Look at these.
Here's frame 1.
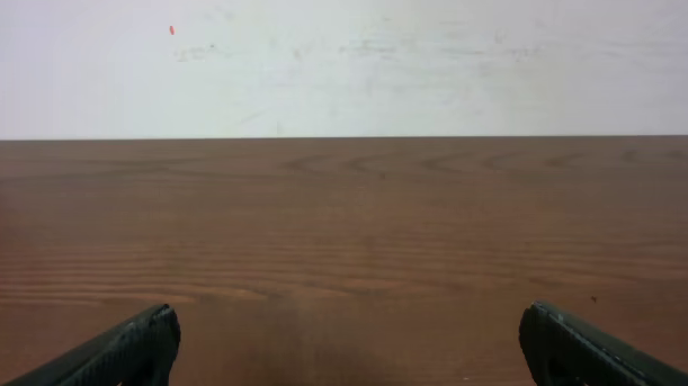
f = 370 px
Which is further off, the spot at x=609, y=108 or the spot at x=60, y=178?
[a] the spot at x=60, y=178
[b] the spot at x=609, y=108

b

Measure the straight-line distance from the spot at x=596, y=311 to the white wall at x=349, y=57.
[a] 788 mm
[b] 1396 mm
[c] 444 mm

c

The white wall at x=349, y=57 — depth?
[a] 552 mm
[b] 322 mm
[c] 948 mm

a

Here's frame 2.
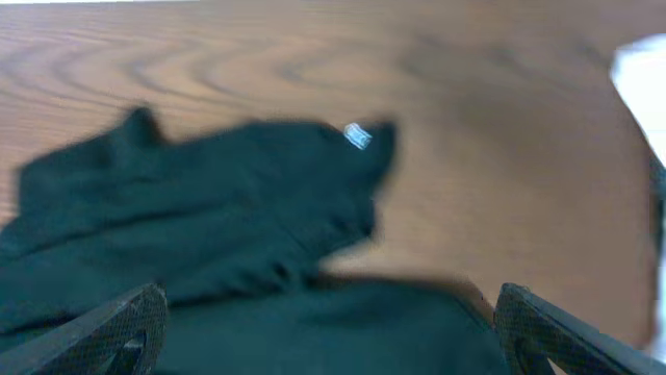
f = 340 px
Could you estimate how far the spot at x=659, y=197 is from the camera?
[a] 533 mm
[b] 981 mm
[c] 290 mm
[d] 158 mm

c

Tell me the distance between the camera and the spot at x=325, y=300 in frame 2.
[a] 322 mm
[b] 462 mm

a

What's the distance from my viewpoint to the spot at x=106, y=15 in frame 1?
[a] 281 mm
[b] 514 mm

b

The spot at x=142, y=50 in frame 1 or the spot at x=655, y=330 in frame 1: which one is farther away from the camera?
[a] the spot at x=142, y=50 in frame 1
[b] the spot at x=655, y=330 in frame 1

a

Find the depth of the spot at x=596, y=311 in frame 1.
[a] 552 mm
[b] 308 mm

b

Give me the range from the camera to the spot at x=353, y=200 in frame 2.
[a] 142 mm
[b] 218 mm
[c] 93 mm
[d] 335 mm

d

